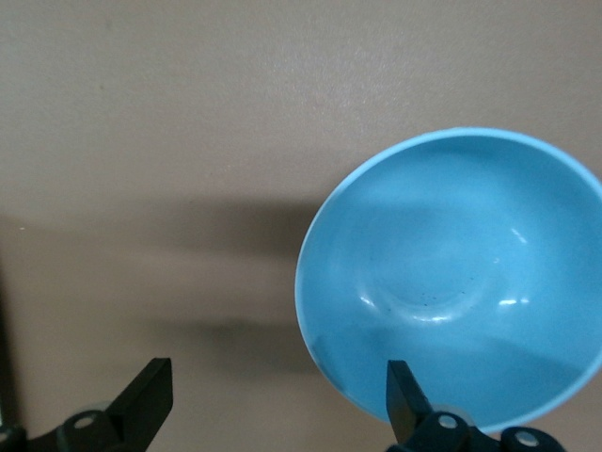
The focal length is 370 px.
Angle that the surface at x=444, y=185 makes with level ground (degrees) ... 34
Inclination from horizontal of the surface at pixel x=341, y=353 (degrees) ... 57
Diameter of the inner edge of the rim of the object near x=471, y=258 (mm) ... 129
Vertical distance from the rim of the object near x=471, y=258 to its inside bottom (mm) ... 45
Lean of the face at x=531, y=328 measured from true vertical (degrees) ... 37
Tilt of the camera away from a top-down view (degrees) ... 13
